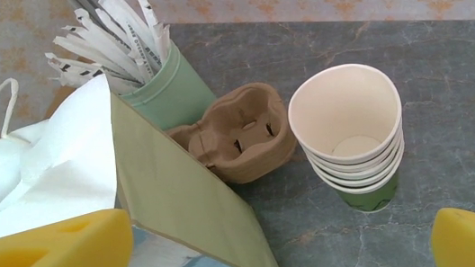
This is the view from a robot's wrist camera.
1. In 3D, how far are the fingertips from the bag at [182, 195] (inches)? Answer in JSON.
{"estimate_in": 7.2}
